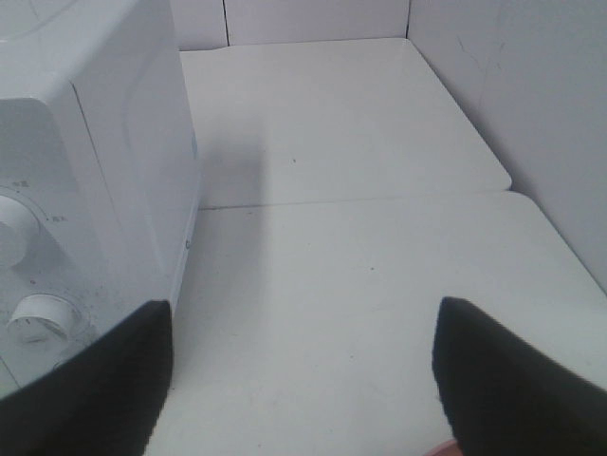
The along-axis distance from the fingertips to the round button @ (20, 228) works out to 13cm.
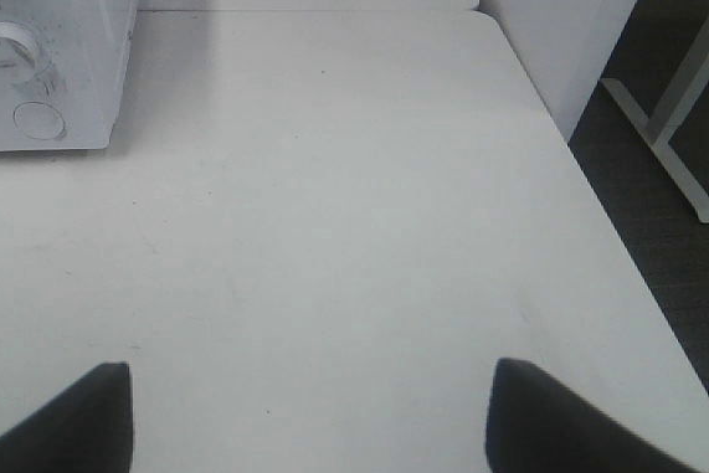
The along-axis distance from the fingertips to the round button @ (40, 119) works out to 38cm.
